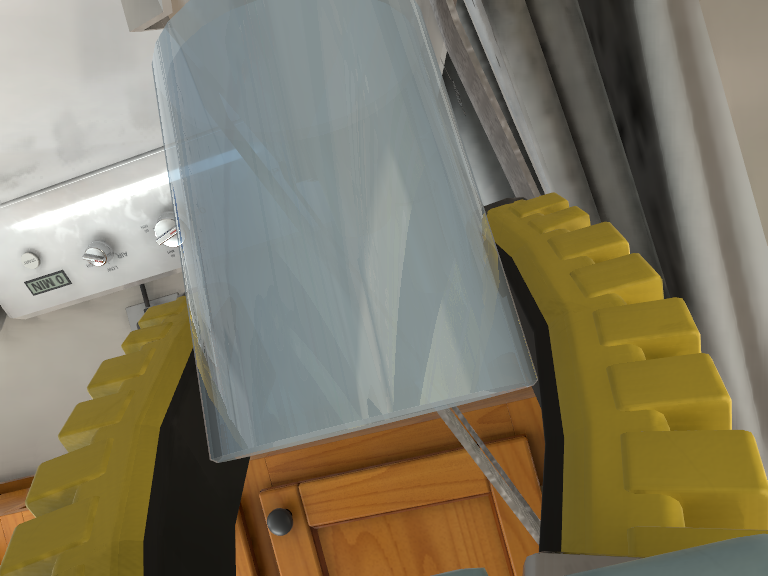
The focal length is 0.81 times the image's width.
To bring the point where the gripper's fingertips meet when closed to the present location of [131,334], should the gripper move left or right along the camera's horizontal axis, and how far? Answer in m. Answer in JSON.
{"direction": "left", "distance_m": 0.048}

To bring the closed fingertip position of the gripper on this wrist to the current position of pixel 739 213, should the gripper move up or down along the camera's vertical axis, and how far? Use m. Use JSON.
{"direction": "up", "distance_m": 0.028}

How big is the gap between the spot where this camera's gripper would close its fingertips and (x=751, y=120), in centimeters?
13.0

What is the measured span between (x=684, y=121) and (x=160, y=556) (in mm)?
223

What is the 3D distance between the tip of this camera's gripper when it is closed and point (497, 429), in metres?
0.63

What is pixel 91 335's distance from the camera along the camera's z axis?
1.19 meters

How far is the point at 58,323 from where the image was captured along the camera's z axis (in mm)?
1206

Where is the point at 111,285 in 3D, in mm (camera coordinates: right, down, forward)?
(-450, -4, 1038)

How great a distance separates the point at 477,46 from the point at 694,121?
31.6 cm

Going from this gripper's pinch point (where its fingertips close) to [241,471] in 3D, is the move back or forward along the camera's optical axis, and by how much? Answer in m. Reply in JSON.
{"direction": "back", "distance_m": 0.018}

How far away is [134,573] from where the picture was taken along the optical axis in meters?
0.08

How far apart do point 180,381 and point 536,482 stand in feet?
2.18

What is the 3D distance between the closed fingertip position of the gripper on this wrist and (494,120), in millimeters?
94

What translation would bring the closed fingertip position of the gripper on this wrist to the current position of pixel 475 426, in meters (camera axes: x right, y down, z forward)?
(0.112, 0.159, 0.601)

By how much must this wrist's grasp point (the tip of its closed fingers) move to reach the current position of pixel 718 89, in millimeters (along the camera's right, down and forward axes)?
(104, -64, 48)

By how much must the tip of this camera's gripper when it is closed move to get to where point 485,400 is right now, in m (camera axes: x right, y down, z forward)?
(0.146, 0.152, 0.736)

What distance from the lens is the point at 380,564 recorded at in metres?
0.76

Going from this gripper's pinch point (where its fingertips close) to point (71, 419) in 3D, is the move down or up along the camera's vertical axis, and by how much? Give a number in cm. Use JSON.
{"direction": "down", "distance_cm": 1.8}

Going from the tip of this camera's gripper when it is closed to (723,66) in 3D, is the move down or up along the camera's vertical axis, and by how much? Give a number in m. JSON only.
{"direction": "up", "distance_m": 0.069}

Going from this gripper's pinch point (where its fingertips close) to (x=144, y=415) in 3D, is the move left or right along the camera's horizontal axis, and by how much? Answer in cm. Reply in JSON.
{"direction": "left", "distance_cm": 3.5}
